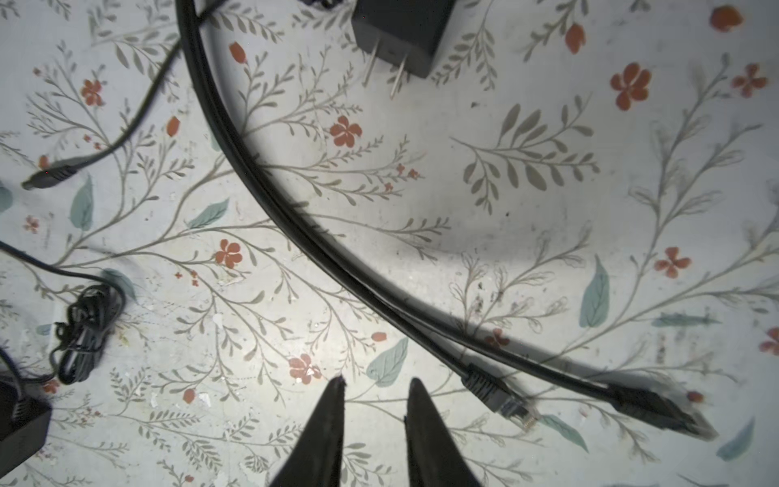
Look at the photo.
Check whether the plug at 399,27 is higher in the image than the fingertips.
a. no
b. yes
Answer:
b
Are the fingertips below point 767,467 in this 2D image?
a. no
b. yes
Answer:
a
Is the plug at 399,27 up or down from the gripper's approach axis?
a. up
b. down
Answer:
a
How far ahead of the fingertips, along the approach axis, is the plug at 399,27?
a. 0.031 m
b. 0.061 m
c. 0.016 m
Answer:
b
